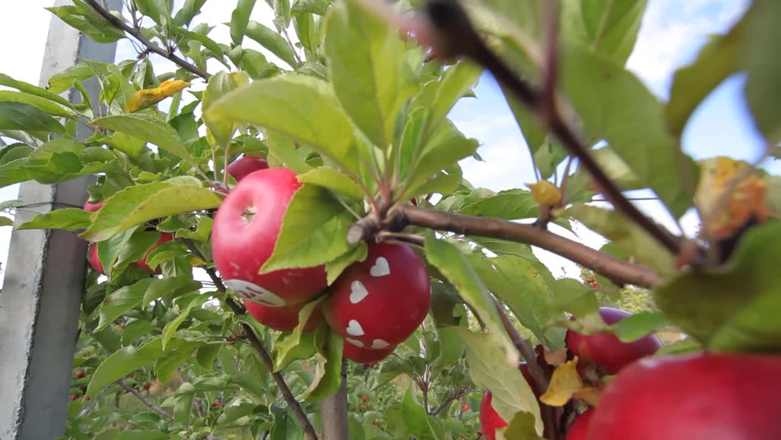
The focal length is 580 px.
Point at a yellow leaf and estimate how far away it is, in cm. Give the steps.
Location: (736, 200)
Opposite edges: (720, 156), (738, 230)
Size in pixels = √((738 - 720)² + (230 - 156)²) = 76 px
Physical size ≈ 2.7 cm
Depth = focal length · physical size / size in pixels = 580 · 2.7 / 76 = 20.6 cm
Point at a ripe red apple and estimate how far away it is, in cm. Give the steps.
Location: (259, 241)
Opposite edges: (248, 175), (274, 305)
Size in pixels = √((274 - 248)² + (305 - 175)²) = 133 px
Physical size ≈ 7.9 cm
Depth = focal length · physical size / size in pixels = 580 · 7.9 / 133 = 34.5 cm
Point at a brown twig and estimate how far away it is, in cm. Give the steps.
Location: (509, 233)
Opposite edges: (362, 219), (659, 278)
Size in pixels = √((659 - 362)² + (278 - 219)²) = 303 px
Physical size ≈ 15.4 cm
Depth = focal length · physical size / size in pixels = 580 · 15.4 / 303 = 29.5 cm
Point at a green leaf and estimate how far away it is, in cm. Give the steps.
Location: (629, 124)
Opposite edges: (565, 45), (691, 203)
Size in pixels = √((691 - 565)² + (203 - 45)²) = 202 px
Physical size ≈ 6.5 cm
Depth = focal length · physical size / size in pixels = 580 · 6.5 / 202 = 18.7 cm
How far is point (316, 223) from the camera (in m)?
0.318
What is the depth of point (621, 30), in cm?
25.7
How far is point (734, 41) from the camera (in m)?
0.153
